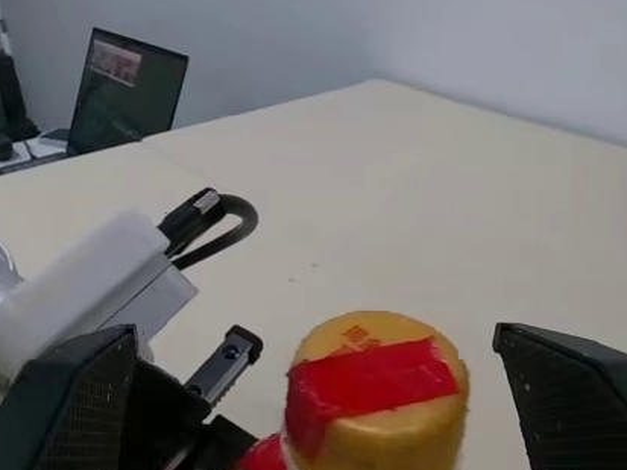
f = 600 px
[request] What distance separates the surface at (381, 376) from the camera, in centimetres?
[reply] Around 9.3 centimetres
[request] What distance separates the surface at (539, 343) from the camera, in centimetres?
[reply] Around 9.1 centimetres
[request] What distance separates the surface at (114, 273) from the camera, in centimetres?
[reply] Around 15.0 centimetres
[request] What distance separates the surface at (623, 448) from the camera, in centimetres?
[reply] Around 7.1 centimetres
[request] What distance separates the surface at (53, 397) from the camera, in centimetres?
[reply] Around 6.8 centimetres
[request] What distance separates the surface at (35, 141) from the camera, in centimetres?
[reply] Around 110.4 centimetres
